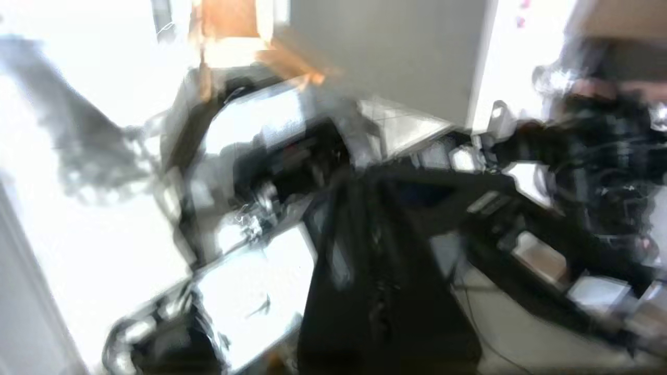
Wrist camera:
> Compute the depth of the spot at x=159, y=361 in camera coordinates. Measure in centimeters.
approximately 37 centimeters
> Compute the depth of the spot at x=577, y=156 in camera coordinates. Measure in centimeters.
approximately 51 centimeters
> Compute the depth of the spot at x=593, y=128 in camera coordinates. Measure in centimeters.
approximately 50 centimeters
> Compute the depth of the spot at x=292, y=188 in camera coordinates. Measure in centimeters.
approximately 76 centimeters
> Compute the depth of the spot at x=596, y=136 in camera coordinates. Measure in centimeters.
approximately 49 centimeters
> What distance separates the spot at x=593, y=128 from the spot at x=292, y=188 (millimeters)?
approximately 550 millimeters
